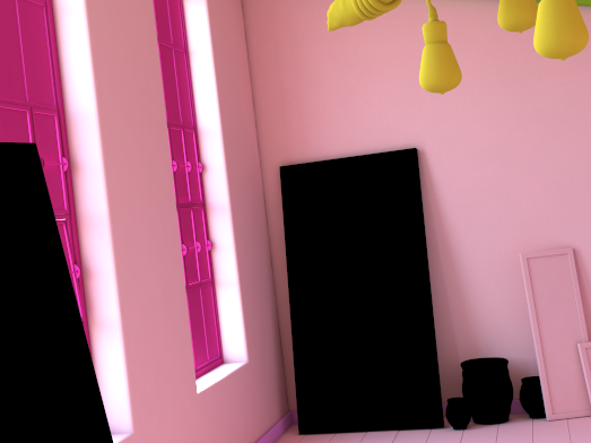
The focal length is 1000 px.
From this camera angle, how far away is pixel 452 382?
8.33 m

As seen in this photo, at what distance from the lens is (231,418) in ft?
23.1

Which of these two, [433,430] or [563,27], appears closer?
[563,27]

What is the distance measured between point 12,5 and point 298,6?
3888mm

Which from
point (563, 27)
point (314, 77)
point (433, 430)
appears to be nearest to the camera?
point (563, 27)

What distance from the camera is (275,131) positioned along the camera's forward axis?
8589 mm

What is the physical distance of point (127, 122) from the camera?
5.73 metres

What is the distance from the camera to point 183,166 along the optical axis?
23.7ft

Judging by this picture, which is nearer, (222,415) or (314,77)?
(222,415)

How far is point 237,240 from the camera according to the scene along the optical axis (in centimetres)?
769

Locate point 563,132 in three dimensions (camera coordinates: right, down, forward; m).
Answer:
(2.08, -0.70, 8.08)

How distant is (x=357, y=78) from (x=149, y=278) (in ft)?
10.9

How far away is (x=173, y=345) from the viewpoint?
608 centimetres

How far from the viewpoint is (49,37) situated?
5.32 m

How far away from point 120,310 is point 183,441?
45.1 inches

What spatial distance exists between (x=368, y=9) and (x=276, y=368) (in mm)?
6024

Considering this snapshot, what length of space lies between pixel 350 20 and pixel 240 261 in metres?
5.05

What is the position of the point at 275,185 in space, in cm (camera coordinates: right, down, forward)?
(-18, -30, 860)

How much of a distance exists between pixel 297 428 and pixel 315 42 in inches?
128

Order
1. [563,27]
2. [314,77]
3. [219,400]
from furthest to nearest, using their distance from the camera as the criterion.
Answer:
[314,77] → [219,400] → [563,27]

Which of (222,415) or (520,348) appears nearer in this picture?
(222,415)

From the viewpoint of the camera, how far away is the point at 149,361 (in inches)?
224

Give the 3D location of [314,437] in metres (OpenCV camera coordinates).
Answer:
(0.15, 1.71, 8.02)
